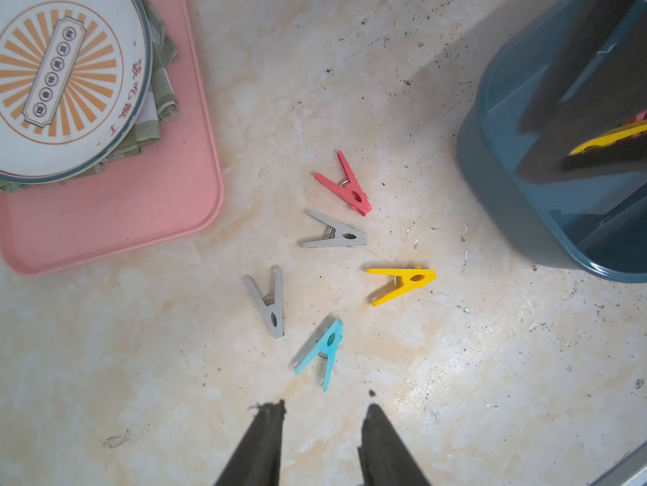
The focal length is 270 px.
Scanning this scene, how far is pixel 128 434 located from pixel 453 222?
337 millimetres

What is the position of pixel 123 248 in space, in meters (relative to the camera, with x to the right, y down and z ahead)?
(-0.181, 0.005, 0.237)

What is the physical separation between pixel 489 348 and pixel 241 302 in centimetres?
21.1

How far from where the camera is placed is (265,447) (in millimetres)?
69

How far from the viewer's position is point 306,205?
24.1 cm

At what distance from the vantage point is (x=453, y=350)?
0.23 meters

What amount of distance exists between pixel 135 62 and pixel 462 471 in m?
0.42

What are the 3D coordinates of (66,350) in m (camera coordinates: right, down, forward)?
(-0.242, 0.094, 0.238)

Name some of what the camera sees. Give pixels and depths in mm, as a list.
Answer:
- red clothespin (345,185): 240 mm

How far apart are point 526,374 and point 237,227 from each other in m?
0.27

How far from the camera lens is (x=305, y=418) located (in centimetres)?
22.6

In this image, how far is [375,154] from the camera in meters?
0.24

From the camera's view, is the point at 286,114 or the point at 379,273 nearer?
the point at 379,273

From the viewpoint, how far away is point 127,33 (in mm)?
238

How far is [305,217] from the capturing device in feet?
0.79

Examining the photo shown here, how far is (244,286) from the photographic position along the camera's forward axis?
0.777ft
